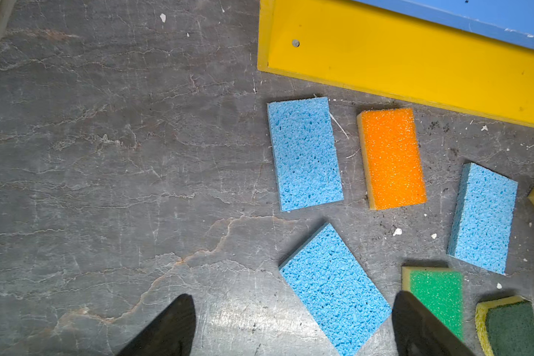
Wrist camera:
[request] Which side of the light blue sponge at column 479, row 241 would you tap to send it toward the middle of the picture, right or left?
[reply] right
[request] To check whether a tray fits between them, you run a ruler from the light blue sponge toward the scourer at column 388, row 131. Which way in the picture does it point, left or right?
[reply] left
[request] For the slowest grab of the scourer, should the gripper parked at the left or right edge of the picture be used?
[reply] left
